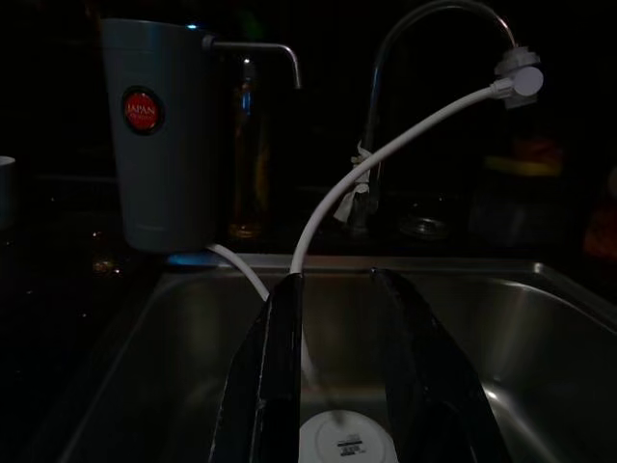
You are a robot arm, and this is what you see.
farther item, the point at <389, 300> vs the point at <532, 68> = the point at <532, 68>
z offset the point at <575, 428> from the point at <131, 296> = 0.07 m
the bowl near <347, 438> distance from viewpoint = 0.46 m
